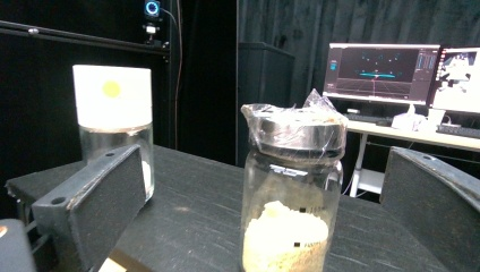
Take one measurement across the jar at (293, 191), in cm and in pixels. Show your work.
Physical size: about 5.6 cm
Edge pixels: (243, 190), (339, 193)
Apparent size = sqrt((339 - 243)^2 + (193 - 190)^2) = 96 px
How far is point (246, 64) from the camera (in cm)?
152.4
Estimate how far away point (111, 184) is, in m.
0.071
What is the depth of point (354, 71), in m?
1.585
